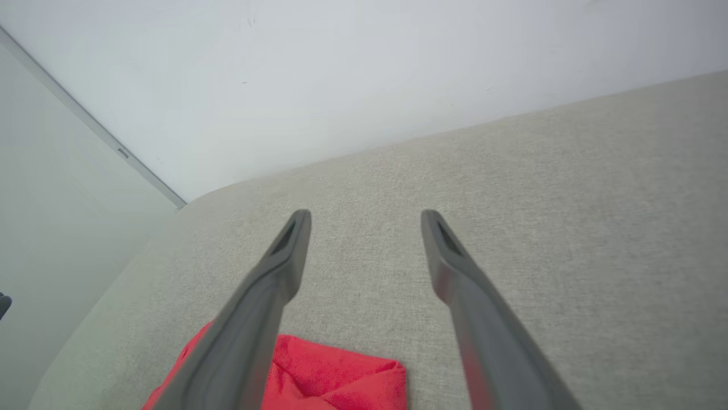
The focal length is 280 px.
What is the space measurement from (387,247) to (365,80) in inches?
15.57

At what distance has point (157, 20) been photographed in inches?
22.84

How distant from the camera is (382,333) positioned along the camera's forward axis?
219 millimetres

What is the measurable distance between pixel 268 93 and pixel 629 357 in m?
0.695

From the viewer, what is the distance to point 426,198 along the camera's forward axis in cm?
31.2

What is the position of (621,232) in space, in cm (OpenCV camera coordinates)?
(19.3, 2.4, 19.9)

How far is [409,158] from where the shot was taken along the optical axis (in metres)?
0.398

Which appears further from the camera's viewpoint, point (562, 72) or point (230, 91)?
point (230, 91)

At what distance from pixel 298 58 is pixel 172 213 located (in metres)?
0.838

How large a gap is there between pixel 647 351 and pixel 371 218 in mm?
243

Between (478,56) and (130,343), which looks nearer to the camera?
(130,343)

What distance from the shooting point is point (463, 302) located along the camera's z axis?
0.232 feet

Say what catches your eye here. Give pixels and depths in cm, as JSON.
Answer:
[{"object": "garment", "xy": [335, 378], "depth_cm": 20.5}]

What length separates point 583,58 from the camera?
43.5 centimetres

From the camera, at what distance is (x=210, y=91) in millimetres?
674

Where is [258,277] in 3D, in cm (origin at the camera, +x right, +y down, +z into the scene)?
(-2.8, 2.1, 7.5)

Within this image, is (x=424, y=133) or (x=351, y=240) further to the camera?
(x=424, y=133)

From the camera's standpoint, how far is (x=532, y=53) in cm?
45.1
